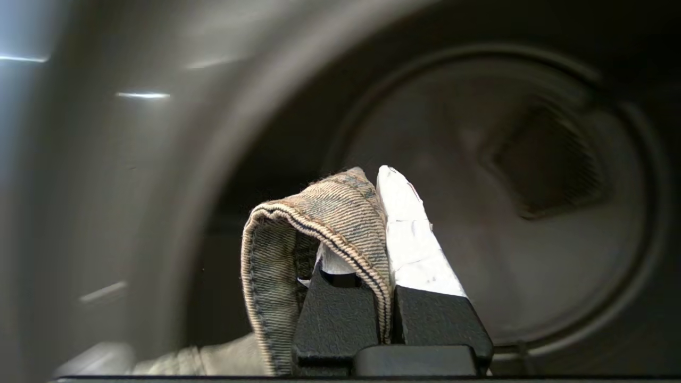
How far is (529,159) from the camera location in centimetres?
66.4

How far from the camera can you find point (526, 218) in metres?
0.690

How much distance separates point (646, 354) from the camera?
59.5 centimetres

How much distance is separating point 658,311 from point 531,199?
283 millimetres

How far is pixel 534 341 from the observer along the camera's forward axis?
2.327 feet

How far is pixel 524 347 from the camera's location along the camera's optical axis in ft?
2.322

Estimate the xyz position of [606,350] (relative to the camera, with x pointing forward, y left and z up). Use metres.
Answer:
(0.631, -0.499, -0.297)

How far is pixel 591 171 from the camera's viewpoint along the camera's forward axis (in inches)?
24.77

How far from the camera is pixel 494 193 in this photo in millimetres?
695

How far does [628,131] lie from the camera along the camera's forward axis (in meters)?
0.586

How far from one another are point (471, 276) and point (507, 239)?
114 millimetres

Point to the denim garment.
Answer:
[314, 224]

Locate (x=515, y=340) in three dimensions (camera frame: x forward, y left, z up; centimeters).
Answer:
(72.1, -37.5, -31.8)
